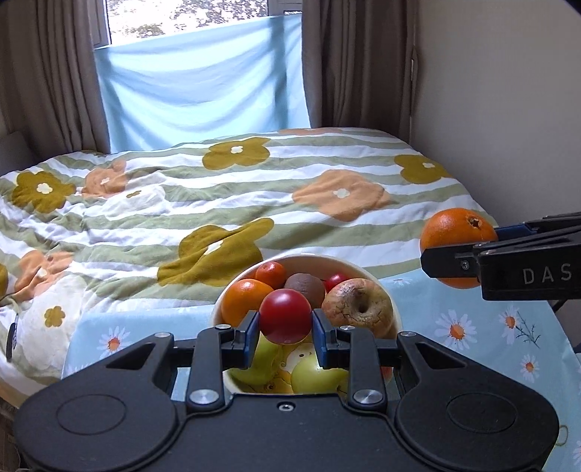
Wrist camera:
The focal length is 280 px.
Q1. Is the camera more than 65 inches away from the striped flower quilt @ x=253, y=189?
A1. no

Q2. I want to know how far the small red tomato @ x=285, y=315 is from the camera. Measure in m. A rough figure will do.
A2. 0.14 metres

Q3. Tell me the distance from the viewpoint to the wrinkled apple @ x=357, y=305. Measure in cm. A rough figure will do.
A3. 25 centimetres

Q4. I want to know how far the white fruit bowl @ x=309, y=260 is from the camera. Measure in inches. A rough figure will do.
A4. 13 inches

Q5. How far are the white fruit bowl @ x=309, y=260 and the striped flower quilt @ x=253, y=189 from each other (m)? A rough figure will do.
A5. 0.57 metres

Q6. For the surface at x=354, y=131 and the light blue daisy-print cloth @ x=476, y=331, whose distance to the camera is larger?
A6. the surface at x=354, y=131

